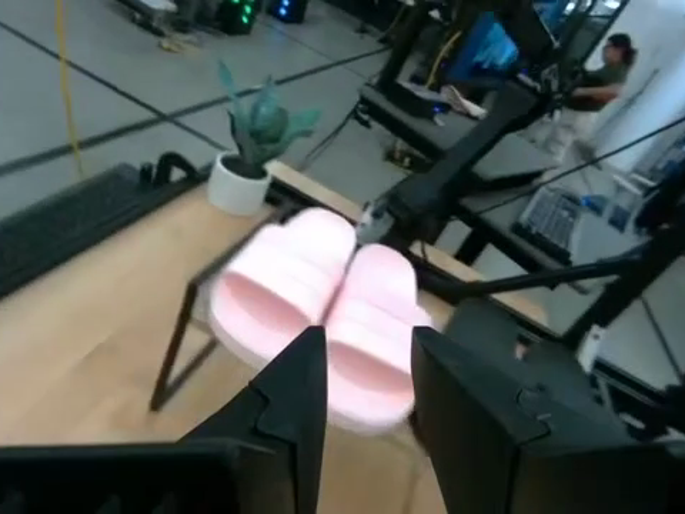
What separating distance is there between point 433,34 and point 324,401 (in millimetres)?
1321

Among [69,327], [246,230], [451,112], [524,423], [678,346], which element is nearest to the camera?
[524,423]

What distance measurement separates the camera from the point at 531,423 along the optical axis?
63 millimetres

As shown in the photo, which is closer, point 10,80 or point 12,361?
point 12,361

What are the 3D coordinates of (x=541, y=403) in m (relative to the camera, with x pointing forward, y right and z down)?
(0.070, 0.030, 0.022)

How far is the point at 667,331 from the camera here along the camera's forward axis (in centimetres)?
292.3

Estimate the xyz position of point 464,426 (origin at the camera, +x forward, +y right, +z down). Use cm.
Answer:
(7.5, 2.0, 2.7)

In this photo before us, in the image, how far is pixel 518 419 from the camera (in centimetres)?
6.5

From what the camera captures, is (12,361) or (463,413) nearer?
(463,413)

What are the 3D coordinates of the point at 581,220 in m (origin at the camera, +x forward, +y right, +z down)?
(1.196, 0.609, -0.093)

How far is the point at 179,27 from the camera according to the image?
142.97 inches

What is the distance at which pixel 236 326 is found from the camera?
35.4cm

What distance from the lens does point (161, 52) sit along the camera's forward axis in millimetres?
3329

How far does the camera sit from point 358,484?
0.489m

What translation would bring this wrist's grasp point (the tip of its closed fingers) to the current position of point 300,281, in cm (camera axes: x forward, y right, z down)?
(26.7, -4.1, 0.0)

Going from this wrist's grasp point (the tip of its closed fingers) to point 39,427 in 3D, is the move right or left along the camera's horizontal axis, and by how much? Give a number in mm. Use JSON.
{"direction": "left", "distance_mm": 276}

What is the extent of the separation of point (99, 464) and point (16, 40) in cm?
346.4

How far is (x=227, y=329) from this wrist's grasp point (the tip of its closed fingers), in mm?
261

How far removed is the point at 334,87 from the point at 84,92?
219.5 centimetres

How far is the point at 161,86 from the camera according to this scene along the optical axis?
289.4 cm

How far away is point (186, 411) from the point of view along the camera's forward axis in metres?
0.469

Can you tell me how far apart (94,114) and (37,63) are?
1.895 ft

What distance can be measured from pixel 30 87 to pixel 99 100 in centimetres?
32.2

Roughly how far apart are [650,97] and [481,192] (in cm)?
388.3

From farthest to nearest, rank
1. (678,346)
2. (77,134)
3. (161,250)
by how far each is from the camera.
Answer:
(678,346) → (77,134) → (161,250)

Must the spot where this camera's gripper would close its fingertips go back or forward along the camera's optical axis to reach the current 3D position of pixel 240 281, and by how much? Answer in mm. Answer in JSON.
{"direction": "forward", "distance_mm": 259}
